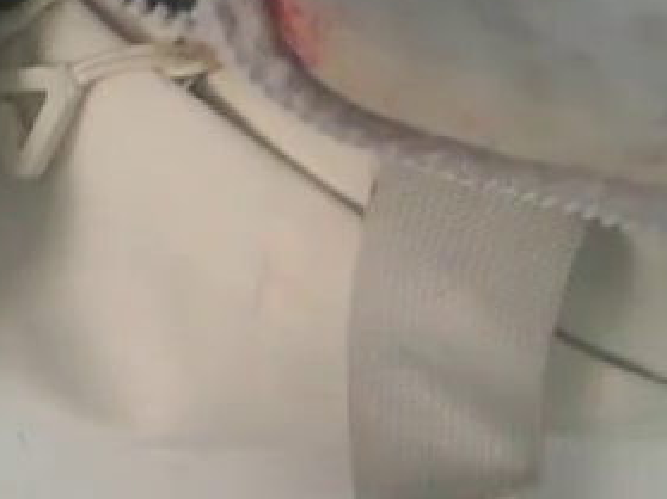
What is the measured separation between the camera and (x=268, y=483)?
0.933 feet

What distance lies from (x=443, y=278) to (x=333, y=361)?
29 millimetres

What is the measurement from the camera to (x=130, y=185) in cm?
21.7

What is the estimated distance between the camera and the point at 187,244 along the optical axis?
0.217 meters

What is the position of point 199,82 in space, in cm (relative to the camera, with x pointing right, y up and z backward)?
(-2.4, 3.1, -21.5)

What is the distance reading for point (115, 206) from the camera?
0.716ft

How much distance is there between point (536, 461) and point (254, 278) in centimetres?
6.1

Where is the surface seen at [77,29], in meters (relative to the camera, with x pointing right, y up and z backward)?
(-0.048, 0.041, -0.221)

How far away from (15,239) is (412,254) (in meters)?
0.076

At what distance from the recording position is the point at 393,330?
20.7cm

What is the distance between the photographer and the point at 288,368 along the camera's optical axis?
219mm

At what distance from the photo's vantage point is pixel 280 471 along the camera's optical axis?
0.937 ft

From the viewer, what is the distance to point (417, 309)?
20.5 centimetres

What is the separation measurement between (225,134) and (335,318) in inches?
1.53

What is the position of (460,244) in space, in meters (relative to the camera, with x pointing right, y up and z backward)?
(0.021, 0.001, -0.201)

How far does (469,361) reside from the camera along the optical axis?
0.207 m
